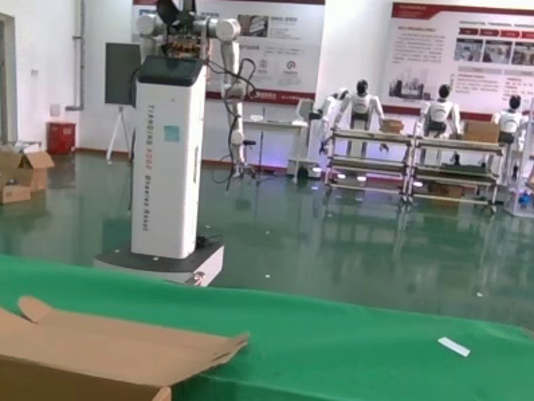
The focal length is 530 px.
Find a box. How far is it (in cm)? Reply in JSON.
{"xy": [479, 132], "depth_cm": 568.4}
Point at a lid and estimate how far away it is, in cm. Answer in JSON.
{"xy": [121, 350], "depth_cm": 57.3}
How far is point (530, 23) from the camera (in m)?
5.757
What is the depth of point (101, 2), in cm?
656.7
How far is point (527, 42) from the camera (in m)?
5.796
